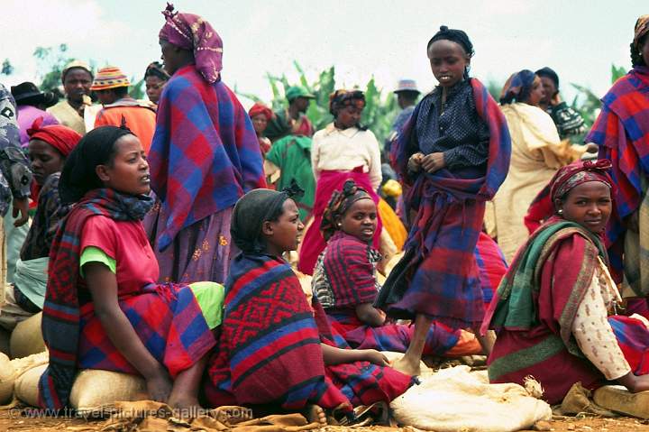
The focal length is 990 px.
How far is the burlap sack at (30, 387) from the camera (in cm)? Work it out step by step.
Edge pixels: (41, 364), (32, 406)
Physical size ≈ 21.8 cm
Size in the image = √((41 - 32)² + (406 - 364)²) = 43 px
Depth = focal length · physical size / size in the image = 990 · 21.8 / 43 = 501.9 cm
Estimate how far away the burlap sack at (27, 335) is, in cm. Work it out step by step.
Edge pixels: (41, 313), (10, 356)
Physical size ≈ 33.3 cm
Size in the image = √((41 - 10)² + (356 - 313)²) = 53 px
Depth = focal length · physical size / size in the image = 990 · 33.3 / 53 = 622.0 cm
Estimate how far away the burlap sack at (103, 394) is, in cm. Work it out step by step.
Edge pixels: (70, 398), (143, 382)
Physical size ≈ 34.0 cm
Size in the image = √((143 - 70)² + (398 - 382)²) = 75 px
Depth = focal length · physical size / size in the image = 990 · 34.0 / 75 = 448.8 cm
